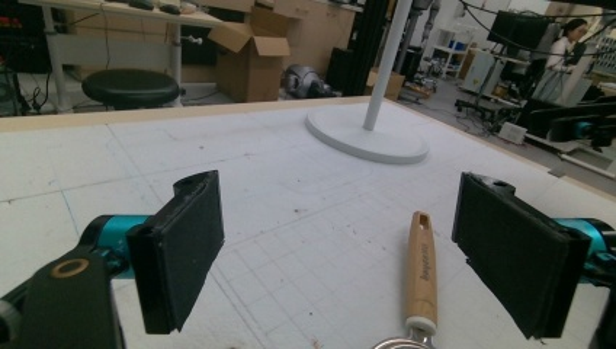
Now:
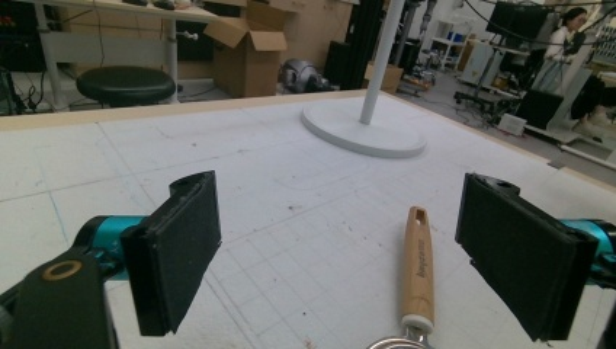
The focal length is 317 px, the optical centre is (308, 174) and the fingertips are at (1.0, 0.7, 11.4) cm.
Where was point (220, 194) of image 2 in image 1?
[223, 194]
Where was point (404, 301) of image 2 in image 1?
[408, 303]
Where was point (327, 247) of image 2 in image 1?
[332, 250]
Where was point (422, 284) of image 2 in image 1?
[425, 287]
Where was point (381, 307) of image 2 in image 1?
[386, 309]
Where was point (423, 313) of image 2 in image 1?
[427, 315]
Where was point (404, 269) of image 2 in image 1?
[408, 272]
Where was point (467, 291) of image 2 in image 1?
[469, 295]
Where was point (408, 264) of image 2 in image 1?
[412, 267]
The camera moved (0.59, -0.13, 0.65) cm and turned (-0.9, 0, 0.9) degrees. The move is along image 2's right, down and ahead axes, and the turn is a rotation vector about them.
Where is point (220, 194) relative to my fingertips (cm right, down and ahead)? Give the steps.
Match in image 1: (223, 194)
Lens distortion: small
Without the rotation = (223, 194) rotated by (0.9, 0, -0.9) degrees = (223, 190)
Shift in y = 190 − 194 = -4 px, too small to triangulate
Estimated depth ≈ 30.5 cm
Right of the camera = (x − centre x) × depth ÷ focal length = (220 − 308) × 30.5 ÷ 317 = -8.5 cm
Down from the camera = (y − centre y) × depth ÷ focal length = (194 − 174) × 30.5 ÷ 317 = 1.9 cm
From the fingertips = (right, down, depth) − fingertips = (-8.5, 1.9, 30.5) − (1.0, 0.7, 11.4) = (-9.5, 1.2, 19.1) cm
Would the fingertips close on that exact spot? no
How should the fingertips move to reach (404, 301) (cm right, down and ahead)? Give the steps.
Match in image 1: (408, 303)
Lens distortion: small
Without the rotation = (408, 303) rotated by (0.9, 0, -0.9) degrees = (409, 296)
Shift in x = 409 − 404 = 5 px, too small to triangulate
Estimated depth ≈ 21.8 cm
Right of the camera = (x − centre x) × depth ÷ focal length = (404 − 308) × 21.8 ÷ 317 = 6.6 cm
Down from the camera = (y − centre y) × depth ÷ focal length = (301 − 174) × 21.8 ÷ 317 = 8.7 cm
From the fingertips = (right, down, depth) − fingertips = (6.6, 8.7, 21.8) − (1.0, 0.7, 11.4) = (5.6, 8.0, 10.4) cm
Would the fingertips close on that exact spot? no
